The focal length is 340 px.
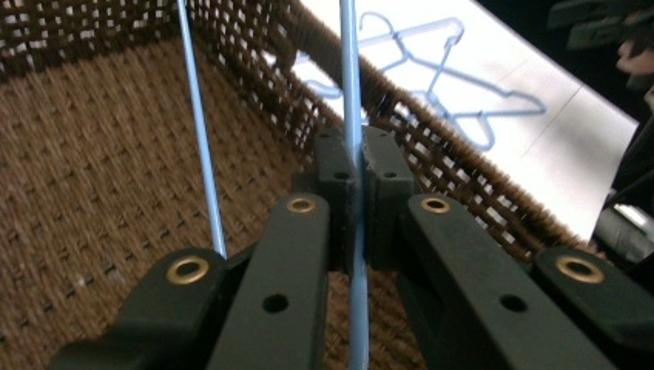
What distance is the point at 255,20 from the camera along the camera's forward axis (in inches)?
10.13

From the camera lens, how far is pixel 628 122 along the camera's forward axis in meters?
0.54

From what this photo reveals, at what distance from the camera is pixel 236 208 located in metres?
0.25

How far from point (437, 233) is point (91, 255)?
0.21 metres

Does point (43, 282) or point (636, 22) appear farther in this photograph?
point (636, 22)

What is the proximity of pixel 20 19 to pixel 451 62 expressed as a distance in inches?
18.24

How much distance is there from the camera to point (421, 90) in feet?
1.36

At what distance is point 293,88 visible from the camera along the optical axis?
10.24 inches

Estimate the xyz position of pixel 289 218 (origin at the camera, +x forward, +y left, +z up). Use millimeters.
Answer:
(75, 8, -7)

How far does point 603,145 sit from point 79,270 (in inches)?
24.81

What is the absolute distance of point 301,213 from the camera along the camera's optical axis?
76mm

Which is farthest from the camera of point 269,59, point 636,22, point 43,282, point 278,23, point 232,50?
point 636,22

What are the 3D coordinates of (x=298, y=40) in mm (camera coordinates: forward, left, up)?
(236, 20, 102)

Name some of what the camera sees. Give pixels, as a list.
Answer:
- blue hanger [349,93]

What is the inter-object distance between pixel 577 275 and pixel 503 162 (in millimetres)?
367

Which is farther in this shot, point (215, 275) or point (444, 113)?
point (444, 113)

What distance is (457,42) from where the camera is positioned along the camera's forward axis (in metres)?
0.51

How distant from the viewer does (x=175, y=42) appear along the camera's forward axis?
314mm
